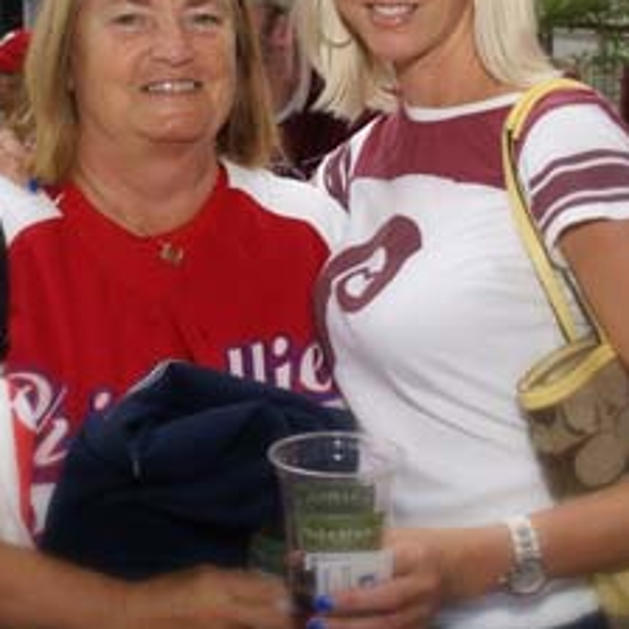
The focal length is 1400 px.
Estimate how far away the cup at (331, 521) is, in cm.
99.8
